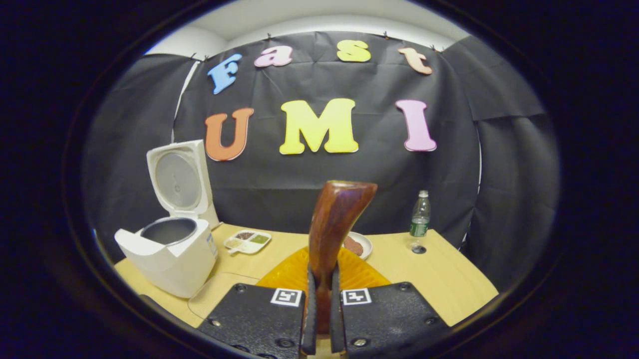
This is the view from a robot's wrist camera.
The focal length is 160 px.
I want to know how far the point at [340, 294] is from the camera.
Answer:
6.5 cm
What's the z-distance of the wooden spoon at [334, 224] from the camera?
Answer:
8.0 cm
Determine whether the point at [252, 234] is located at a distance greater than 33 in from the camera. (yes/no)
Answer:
No
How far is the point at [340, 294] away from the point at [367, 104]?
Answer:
83.7 cm
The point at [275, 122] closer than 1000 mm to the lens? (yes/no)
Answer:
Yes
